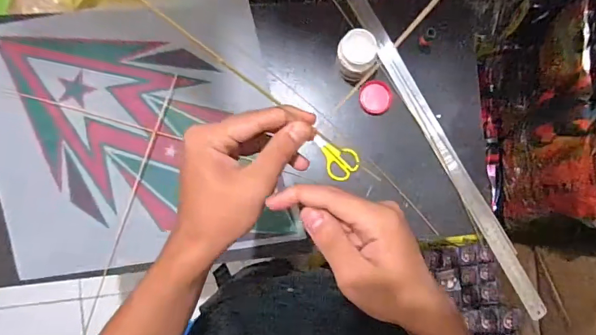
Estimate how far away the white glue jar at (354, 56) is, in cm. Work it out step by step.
Edge pixels: (357, 28), (357, 83)
Physical span ≈ 8.4 cm
Apparent span = 83 − 28 = 55 px
Focal length ≈ 410 px
Distance from the camera = focal length × physical span / apparent span = 410 × 8.4 / 55 = 62.6 cm
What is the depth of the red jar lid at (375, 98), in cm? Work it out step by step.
Edge pixels: (375, 79), (375, 116)
Physical span ≈ 5.9 cm
Apparent span = 116 − 79 = 37 px
Distance from the camera = focal length × physical span / apparent span = 410 × 5.9 / 37 = 65.4 cm
